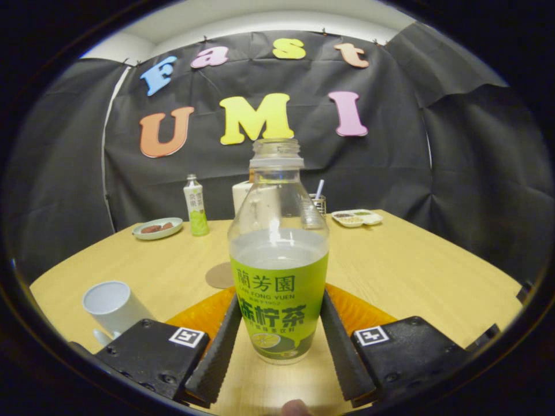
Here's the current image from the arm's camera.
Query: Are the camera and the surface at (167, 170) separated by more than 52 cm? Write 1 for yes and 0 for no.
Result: 1
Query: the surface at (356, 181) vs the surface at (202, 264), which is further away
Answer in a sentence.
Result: It would be the surface at (356, 181).
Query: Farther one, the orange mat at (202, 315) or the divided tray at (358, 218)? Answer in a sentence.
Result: That's the divided tray.
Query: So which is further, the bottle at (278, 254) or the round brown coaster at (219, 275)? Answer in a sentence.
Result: The round brown coaster is further away.
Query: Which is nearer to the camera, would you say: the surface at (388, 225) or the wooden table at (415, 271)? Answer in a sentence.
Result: The closer one is the wooden table at (415, 271).
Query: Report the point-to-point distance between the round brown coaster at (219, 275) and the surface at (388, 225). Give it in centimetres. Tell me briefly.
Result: 51.9 cm
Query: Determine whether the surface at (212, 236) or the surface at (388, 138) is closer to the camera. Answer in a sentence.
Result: The surface at (212, 236) sits closer.
